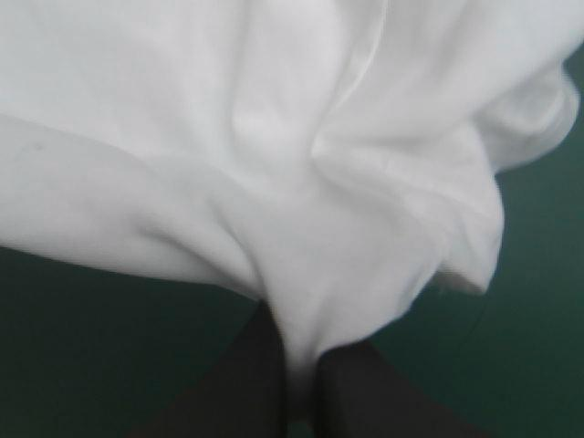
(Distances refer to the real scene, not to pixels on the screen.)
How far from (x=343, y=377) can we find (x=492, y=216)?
0.13m

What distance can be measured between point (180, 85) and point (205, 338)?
0.392 ft

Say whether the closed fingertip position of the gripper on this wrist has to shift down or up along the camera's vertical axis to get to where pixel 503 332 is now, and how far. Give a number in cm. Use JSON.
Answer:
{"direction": "down", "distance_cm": 2.8}

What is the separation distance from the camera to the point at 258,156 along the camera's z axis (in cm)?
17.5

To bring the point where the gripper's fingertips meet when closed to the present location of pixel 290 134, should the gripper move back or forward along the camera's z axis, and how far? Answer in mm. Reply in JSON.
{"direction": "forward", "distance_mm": 54}

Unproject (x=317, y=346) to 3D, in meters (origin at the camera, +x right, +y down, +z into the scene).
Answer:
(0.005, 0.029, 0.087)

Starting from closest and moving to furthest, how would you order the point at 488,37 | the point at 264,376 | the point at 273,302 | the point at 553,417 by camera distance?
1. the point at 264,376
2. the point at 273,302
3. the point at 488,37
4. the point at 553,417

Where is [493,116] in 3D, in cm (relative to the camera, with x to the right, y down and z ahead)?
(7.9, -3.2, 17.7)

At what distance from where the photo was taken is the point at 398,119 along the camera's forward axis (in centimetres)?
17.1

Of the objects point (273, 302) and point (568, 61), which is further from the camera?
point (568, 61)

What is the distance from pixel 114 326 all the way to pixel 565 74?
0.23 metres

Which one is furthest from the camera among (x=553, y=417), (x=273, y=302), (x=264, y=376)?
(x=553, y=417)

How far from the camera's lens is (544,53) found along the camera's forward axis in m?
0.17

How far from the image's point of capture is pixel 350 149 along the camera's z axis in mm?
173

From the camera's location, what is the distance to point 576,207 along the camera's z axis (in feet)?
0.62

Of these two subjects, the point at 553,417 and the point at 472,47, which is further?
the point at 553,417

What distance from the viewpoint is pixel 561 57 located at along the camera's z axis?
175 millimetres

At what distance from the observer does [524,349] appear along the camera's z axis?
7.96 inches

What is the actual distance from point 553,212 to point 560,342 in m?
0.06

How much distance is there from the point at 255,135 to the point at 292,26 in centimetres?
4.4

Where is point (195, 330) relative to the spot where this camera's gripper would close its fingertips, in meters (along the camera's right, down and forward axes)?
(-0.047, 0.032, 0.096)

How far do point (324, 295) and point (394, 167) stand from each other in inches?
3.02

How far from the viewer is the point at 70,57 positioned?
183 millimetres

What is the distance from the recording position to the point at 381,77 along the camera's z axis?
0.583 feet

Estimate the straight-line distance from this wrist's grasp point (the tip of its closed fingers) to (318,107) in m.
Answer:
0.09

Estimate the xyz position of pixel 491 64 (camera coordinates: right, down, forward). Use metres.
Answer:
(0.074, -0.050, 0.169)
